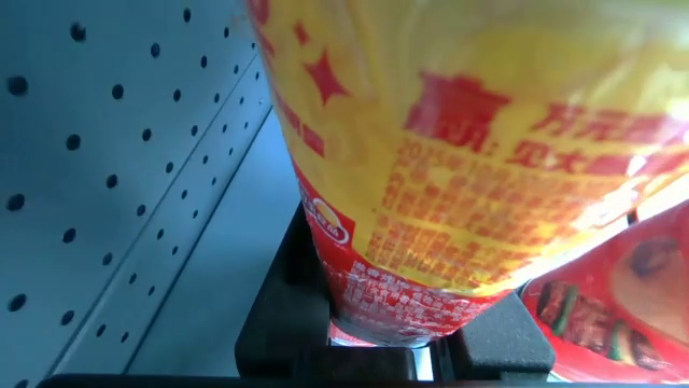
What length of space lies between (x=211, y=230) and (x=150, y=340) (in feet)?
0.227

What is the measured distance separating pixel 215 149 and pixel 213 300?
0.296 feet

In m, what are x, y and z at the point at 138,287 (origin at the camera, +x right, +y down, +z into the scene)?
(-0.101, 0.043, 0.173)

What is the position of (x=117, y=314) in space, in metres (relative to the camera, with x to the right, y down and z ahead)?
(-0.105, 0.053, 0.163)

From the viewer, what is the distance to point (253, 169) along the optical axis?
0.816 feet

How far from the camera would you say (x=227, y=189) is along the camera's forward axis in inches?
9.27

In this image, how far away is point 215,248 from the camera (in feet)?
0.729

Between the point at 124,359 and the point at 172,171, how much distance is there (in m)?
0.102

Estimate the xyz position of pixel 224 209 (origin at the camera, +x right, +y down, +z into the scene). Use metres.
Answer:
(-0.078, 0.006, 0.231)

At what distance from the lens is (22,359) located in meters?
0.118

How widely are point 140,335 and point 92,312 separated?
0.171 ft

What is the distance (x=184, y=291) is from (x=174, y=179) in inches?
2.88

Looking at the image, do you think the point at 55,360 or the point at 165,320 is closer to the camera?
the point at 55,360

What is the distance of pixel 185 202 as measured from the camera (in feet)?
0.624

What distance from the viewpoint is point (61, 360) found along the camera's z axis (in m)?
0.137

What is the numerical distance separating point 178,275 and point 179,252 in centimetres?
1.7

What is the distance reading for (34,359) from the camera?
123mm

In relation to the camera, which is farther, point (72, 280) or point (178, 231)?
point (178, 231)

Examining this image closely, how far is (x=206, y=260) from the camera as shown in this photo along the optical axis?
21.8cm

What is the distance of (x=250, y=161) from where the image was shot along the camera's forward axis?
0.249 meters

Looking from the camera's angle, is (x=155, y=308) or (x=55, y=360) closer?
(x=55, y=360)
